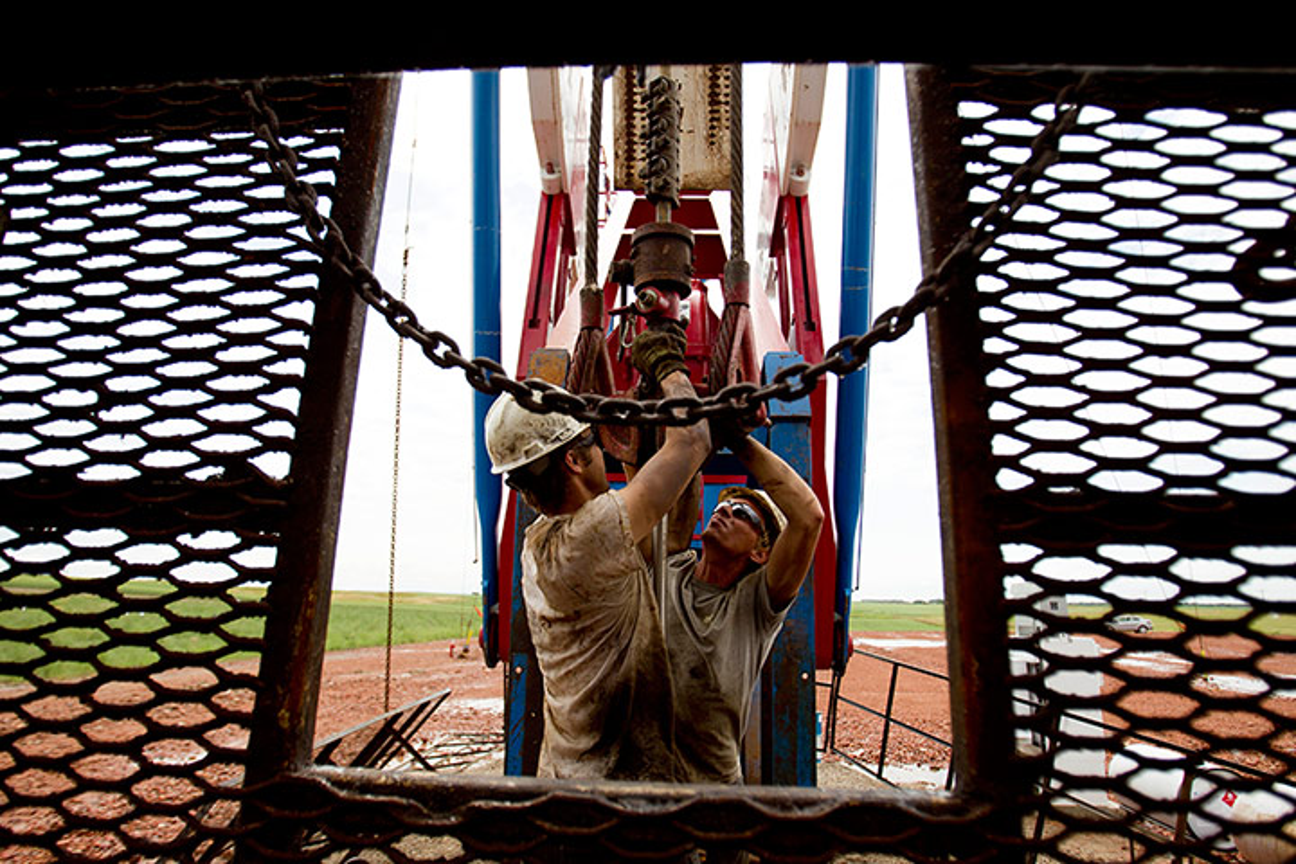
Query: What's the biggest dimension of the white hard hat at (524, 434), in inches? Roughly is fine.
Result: approximately 10 in
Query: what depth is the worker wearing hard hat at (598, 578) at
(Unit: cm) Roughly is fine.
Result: approximately 185 cm
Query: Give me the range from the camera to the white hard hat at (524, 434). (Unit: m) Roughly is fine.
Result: approximately 1.94 m
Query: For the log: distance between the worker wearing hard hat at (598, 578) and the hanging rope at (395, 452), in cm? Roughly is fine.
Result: approximately 287 cm
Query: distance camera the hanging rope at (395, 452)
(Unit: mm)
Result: approximately 4386 mm
